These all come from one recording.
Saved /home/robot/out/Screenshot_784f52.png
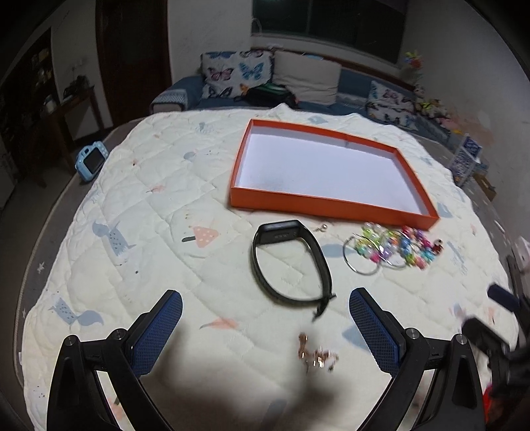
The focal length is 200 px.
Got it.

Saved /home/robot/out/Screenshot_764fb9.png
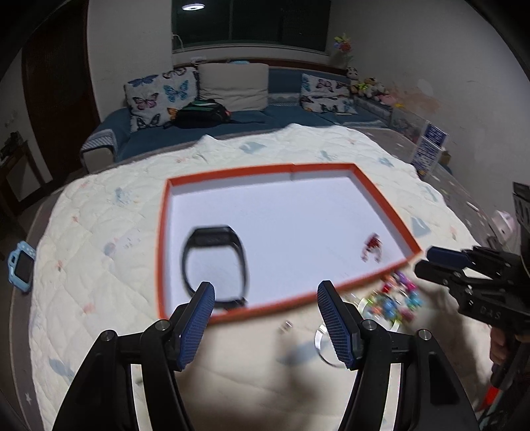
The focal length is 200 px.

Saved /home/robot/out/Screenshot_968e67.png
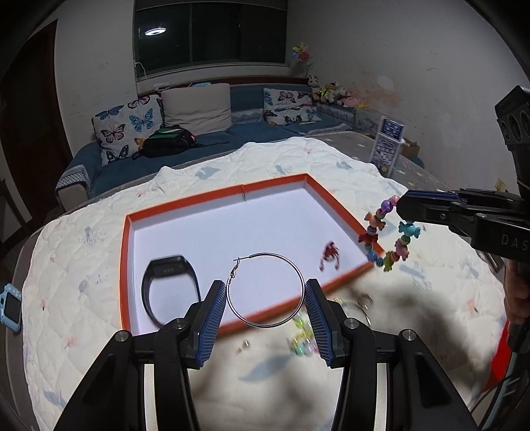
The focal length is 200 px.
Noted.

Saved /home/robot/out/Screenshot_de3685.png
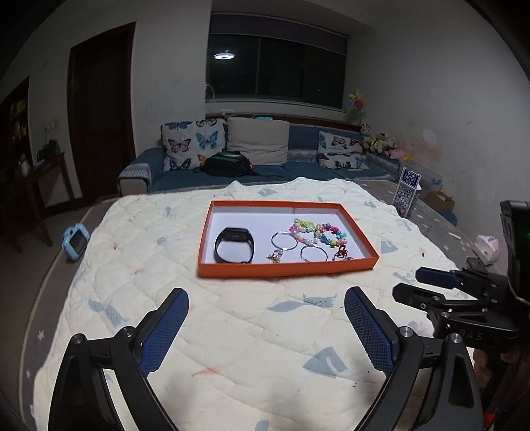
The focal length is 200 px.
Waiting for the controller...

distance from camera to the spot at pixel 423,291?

0.132 metres

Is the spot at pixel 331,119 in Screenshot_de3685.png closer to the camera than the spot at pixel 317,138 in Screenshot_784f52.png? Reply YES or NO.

NO

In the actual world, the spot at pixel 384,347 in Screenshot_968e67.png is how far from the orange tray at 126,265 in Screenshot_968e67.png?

0.255 metres

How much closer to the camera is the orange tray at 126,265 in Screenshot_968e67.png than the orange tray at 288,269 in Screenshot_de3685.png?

0.098 metres

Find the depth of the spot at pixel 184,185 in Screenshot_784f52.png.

0.258 metres

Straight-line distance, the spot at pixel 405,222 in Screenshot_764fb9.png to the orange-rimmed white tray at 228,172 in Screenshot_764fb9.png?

0.283 metres

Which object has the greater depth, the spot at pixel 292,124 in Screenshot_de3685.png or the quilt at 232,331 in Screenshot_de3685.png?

the spot at pixel 292,124 in Screenshot_de3685.png

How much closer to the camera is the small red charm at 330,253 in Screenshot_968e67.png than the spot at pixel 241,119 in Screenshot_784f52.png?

0.145 metres

